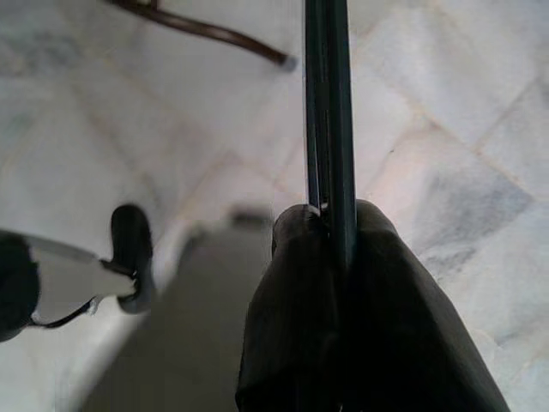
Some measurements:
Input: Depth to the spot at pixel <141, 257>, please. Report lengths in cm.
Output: 59.3 cm.
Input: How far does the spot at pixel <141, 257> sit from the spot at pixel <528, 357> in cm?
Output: 71.1 cm.
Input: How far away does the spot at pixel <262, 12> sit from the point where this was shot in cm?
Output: 56.3 cm.
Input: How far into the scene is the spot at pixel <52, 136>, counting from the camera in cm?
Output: 60.2 cm.
